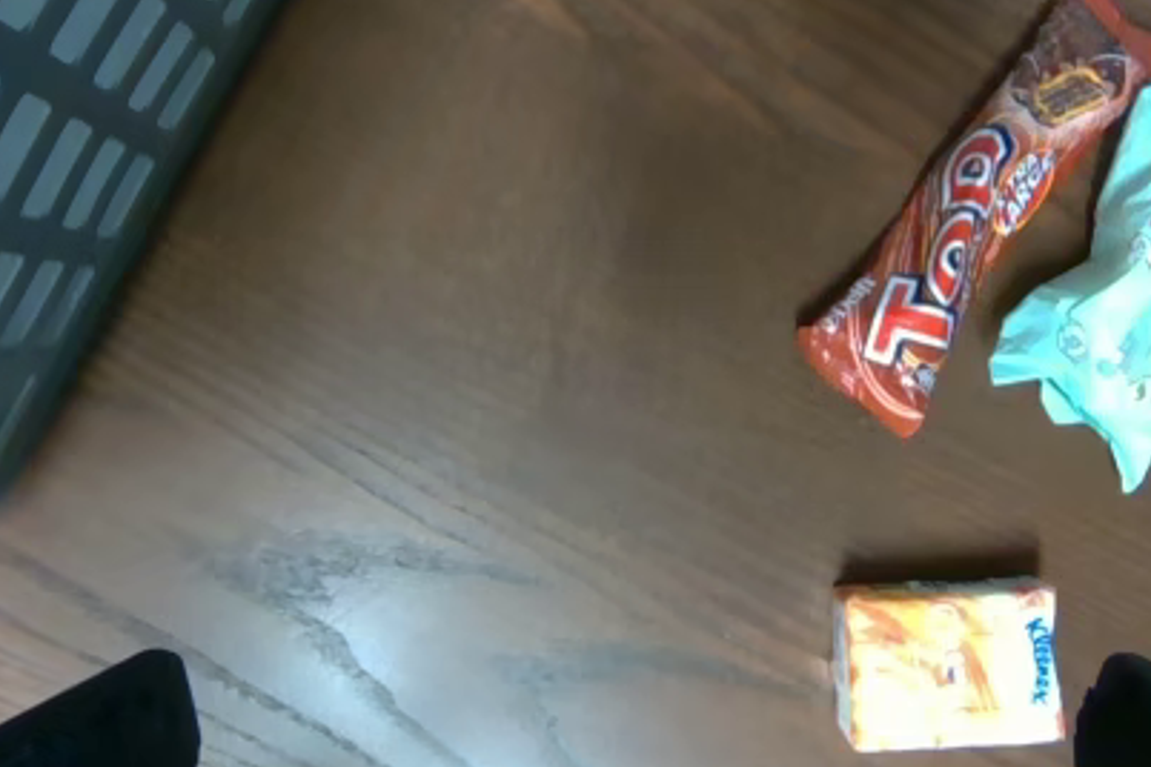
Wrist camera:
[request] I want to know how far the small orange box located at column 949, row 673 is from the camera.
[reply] The depth is 30.7 centimetres.
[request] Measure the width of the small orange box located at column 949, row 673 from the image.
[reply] 7.2 centimetres wide.
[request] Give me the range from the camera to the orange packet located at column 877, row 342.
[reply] Roughly 31.4 centimetres from the viewpoint.
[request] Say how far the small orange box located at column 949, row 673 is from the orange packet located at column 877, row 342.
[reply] I get 11.3 centimetres.
